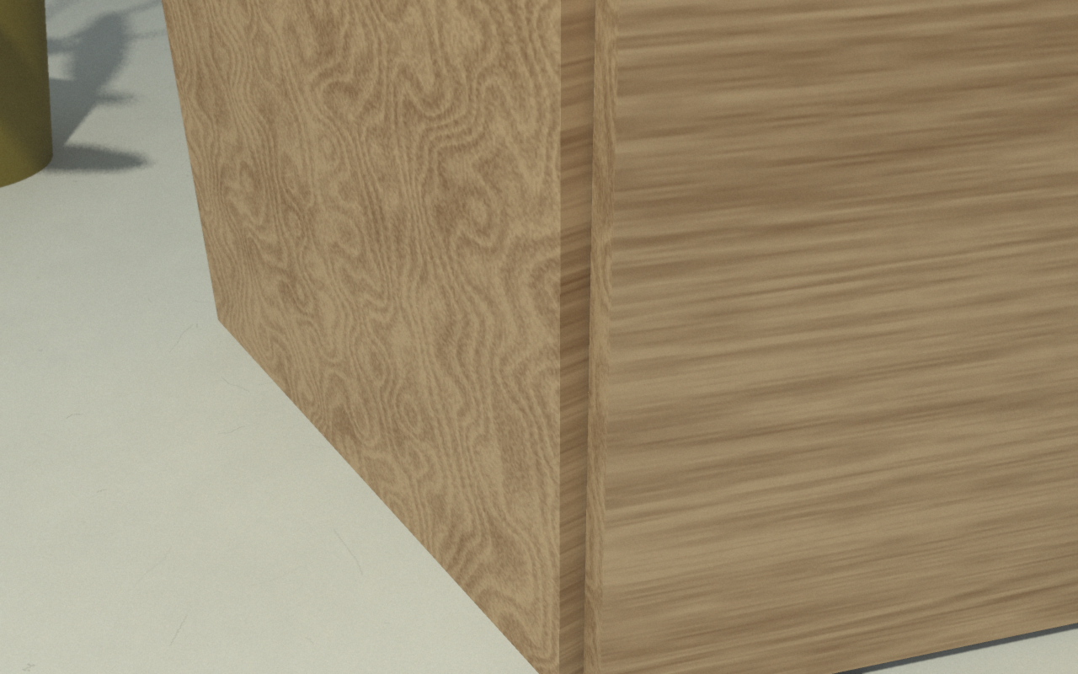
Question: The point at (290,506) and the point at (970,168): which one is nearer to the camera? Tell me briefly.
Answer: Closer: the point at (970,168)

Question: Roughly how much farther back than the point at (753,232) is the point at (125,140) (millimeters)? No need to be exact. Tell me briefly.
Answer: By about 379 millimeters.

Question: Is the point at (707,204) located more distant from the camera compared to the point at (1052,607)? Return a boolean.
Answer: false

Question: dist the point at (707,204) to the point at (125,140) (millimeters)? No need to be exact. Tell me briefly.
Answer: ~460 millimeters

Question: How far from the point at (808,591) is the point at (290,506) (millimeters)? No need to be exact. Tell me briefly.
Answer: roughly 158 millimeters

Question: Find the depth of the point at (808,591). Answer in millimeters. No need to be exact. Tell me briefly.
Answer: 271 millimeters or so.

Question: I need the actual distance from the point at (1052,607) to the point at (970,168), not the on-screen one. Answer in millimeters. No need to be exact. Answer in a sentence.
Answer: They're about 135 millimeters apart.

